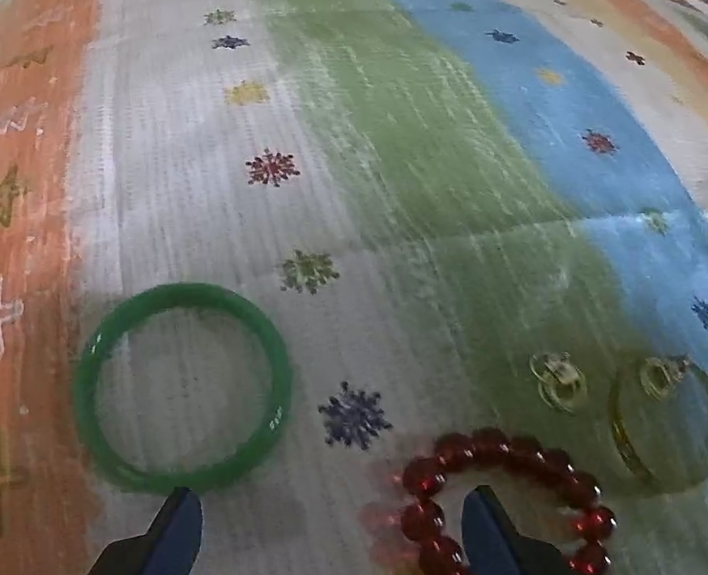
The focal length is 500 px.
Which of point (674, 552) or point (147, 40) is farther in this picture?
point (147, 40)

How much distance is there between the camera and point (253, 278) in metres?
0.182

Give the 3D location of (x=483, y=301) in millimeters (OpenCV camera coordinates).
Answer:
(50, 5, 190)

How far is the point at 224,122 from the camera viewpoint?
0.760 feet

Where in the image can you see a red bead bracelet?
(508, 511)

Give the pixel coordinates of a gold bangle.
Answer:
[670,429]

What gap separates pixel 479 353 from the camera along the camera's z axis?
17.7 centimetres

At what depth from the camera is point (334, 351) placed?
16.9cm

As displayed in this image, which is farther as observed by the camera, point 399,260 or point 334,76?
point 334,76

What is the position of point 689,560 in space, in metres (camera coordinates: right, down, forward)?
(0.134, 0.098, 0.140)

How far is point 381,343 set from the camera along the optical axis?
0.173 m

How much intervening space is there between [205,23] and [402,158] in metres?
0.182

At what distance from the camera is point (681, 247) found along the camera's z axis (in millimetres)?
230

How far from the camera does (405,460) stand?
0.151 m

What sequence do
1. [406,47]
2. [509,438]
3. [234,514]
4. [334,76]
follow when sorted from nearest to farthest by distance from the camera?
[234,514], [509,438], [334,76], [406,47]

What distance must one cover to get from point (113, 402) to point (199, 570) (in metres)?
0.063

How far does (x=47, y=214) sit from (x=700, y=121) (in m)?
0.460

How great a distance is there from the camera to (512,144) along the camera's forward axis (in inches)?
9.86

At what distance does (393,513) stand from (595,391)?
0.095 metres

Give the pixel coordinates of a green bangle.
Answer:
[183, 398]
